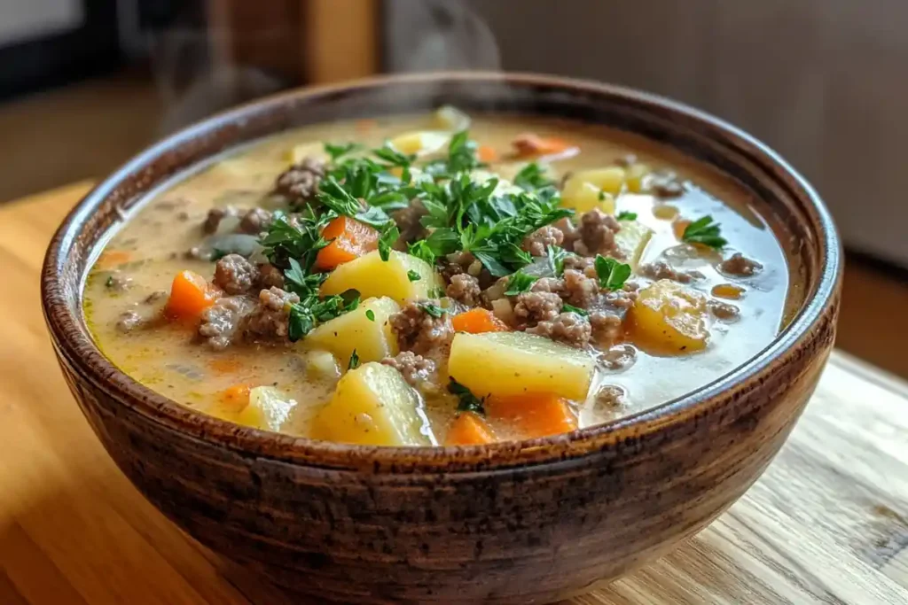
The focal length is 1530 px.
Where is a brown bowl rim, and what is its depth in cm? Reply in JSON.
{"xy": [433, 458], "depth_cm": 28.7}
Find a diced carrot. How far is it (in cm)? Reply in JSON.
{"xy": [533, 414], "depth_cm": 33.5}
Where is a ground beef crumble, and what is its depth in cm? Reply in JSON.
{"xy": [420, 329], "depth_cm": 35.2}
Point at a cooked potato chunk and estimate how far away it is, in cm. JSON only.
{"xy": [519, 365], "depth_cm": 33.8}
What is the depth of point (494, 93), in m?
0.501
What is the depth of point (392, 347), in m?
0.354
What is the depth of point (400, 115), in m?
0.513
